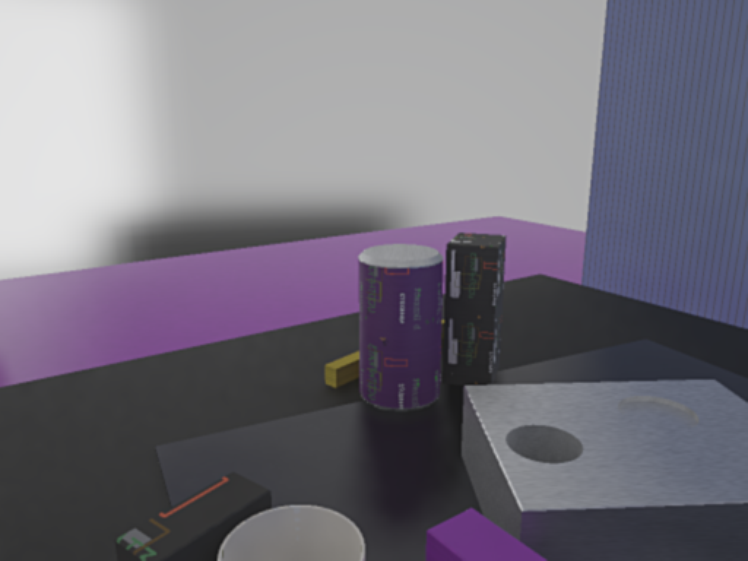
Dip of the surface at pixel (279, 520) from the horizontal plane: 88°
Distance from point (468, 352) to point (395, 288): 0.11 metres
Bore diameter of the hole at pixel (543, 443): 0.04 metres
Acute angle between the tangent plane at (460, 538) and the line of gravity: 90°
